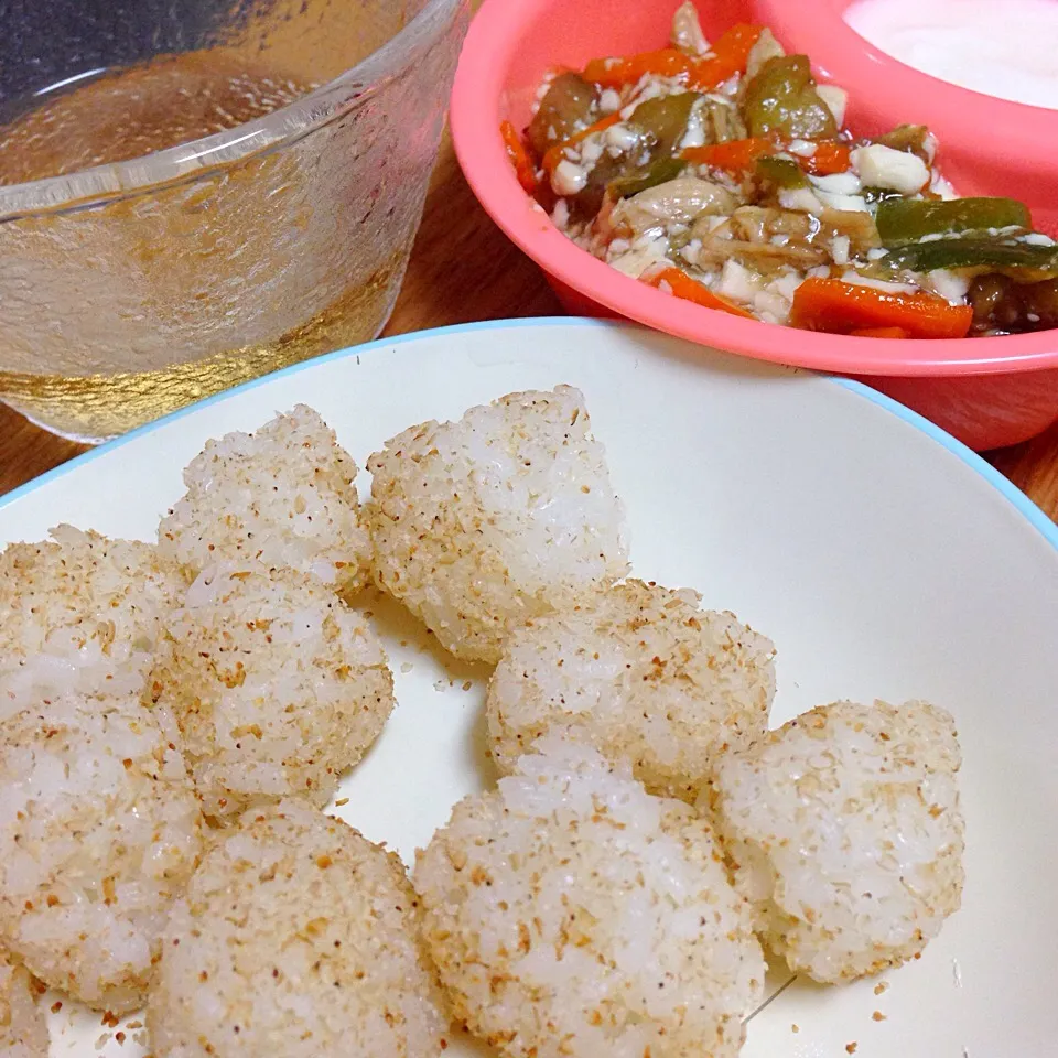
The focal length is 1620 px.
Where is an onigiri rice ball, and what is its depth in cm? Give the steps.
Position in the image: (634, 684)
Endpoints: (490, 682), (773, 687)
Size in the image = sqrt((773 - 490)**2 + (687 - 682)**2) = 283 px
True size ~ 3.7 cm
Distance from the camera = focal length * true size / size in the image = 1620 * 3.7 / 283 = 21.2 cm
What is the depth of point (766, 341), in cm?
24.1
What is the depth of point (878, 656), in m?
0.228
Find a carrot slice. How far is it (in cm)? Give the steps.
Position in the image: (876, 311)
Endpoints: (795, 302), (971, 320)
Size in the image = sqrt((971 - 795)**2 + (320 - 302)**2) = 177 px
True size ~ 2.8 cm
Distance from the camera = focal length * true size / size in the image = 1620 * 2.8 / 177 = 25.6 cm
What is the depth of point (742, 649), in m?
0.216
